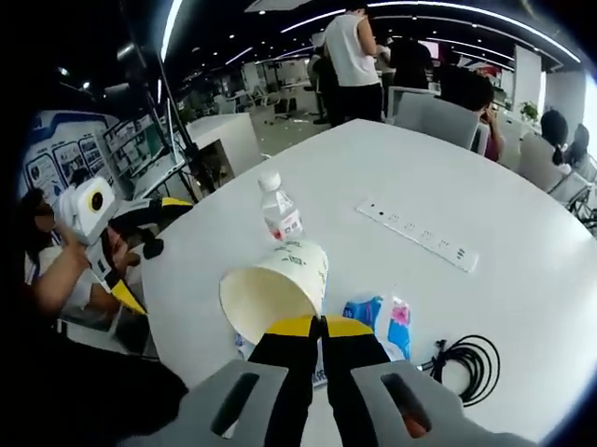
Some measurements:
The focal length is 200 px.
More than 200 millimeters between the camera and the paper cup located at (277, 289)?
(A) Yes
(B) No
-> (B)
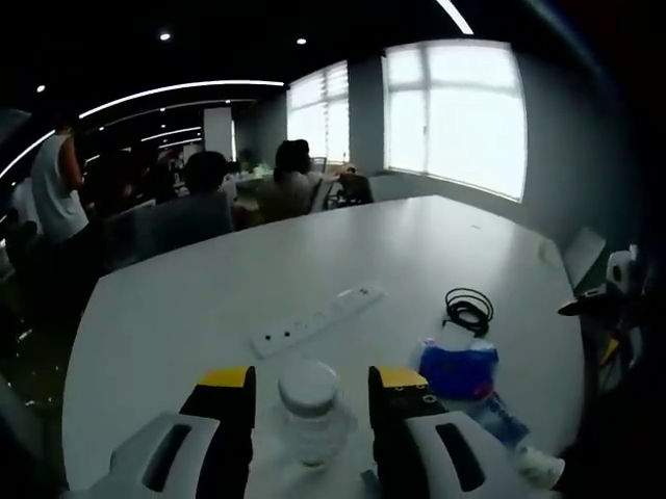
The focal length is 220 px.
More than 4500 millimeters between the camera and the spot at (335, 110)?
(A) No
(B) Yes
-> (A)
